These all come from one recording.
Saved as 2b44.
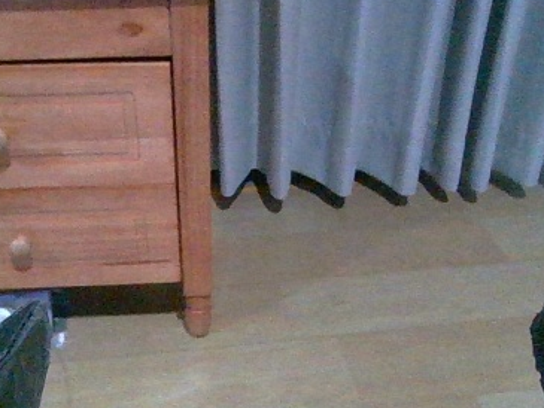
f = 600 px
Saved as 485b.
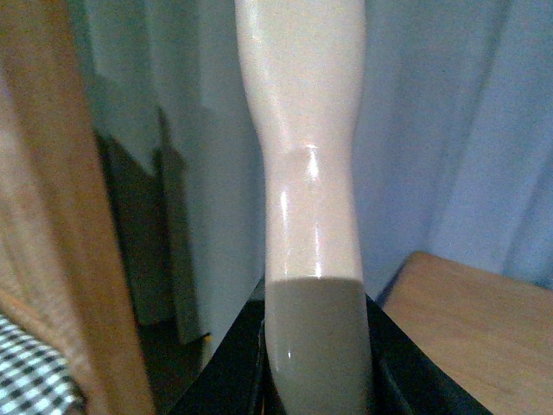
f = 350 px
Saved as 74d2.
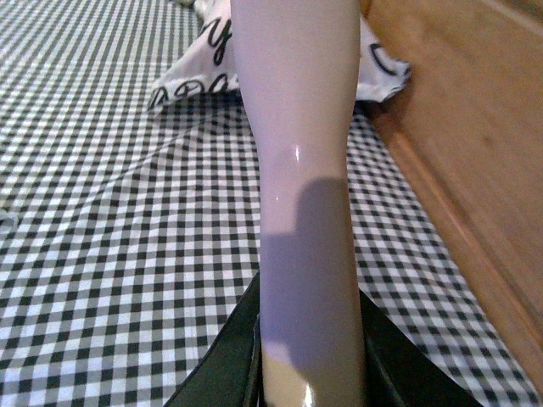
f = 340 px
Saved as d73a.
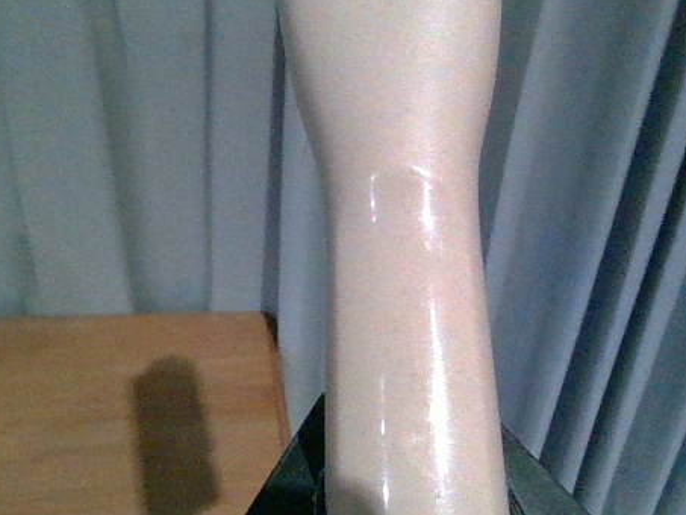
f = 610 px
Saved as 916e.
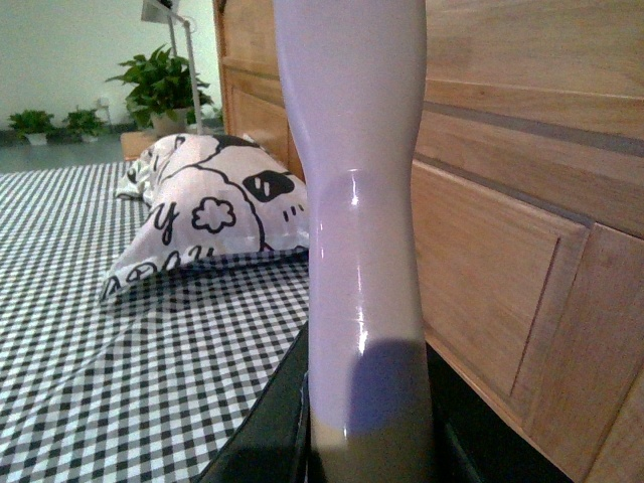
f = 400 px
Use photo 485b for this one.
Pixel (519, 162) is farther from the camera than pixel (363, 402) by 0.431 m.
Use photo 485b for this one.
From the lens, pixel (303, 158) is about 0.082 m away.
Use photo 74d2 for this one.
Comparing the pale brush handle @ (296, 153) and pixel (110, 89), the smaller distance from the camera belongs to the pale brush handle @ (296, 153).
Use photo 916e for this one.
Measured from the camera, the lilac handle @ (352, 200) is 0.083 m away.
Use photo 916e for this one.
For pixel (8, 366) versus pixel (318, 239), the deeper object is pixel (8, 366).
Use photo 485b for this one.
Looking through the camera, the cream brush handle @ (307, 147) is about 0.083 m away.
